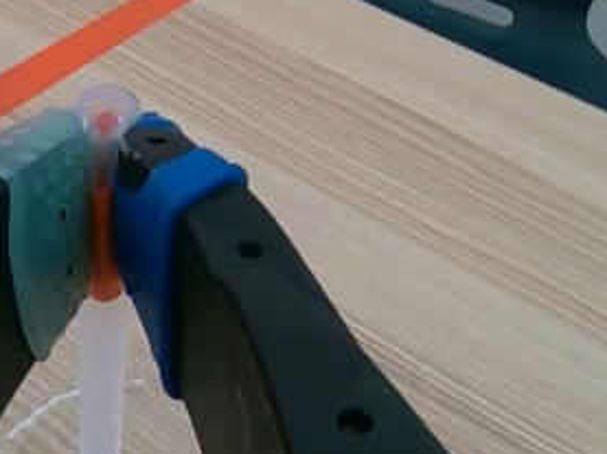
Which of the spot at pixel (463,64) and the spot at pixel (426,251) is at the front, depth-wise? The spot at pixel (426,251).
Which of the spot at pixel (428,349) and the spot at pixel (7,189) is at the front, depth-wise? The spot at pixel (7,189).
Which of the spot at pixel (75,227) and the spot at pixel (419,159) is at the front, depth-wise? The spot at pixel (75,227).
Could you estimate how far the spot at pixel (424,36) is from the camera? Roughly 44.1 cm.
How far is the spot at pixel (426,251) from the spot at pixel (7,189)? Roughly 24.5 cm.
